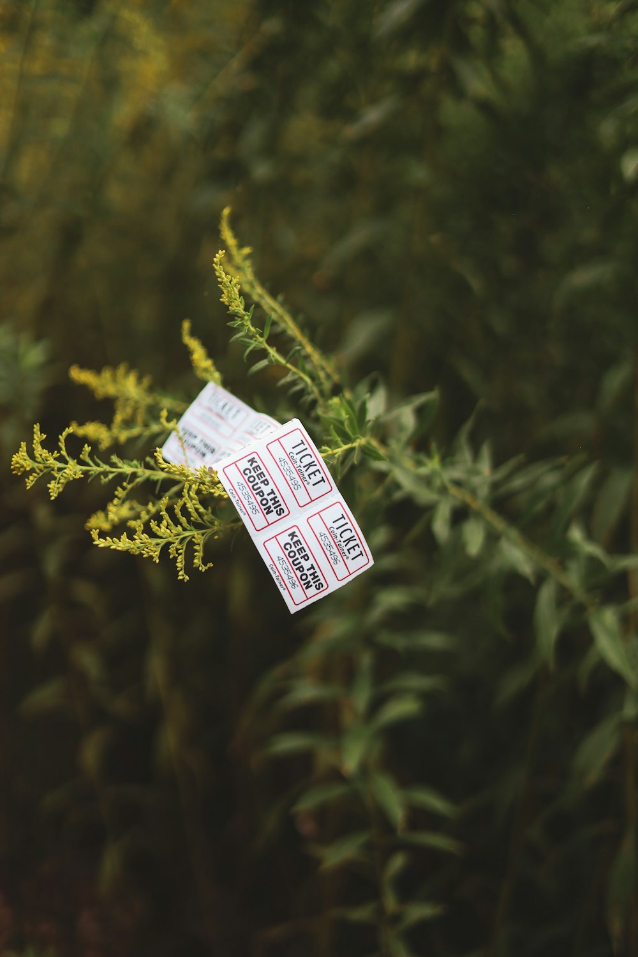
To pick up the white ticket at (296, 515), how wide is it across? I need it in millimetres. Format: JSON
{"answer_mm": 55}

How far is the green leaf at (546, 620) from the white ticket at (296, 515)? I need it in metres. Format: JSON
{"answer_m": 0.292}

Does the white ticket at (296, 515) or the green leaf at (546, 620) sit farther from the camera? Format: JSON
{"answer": "green leaf"}

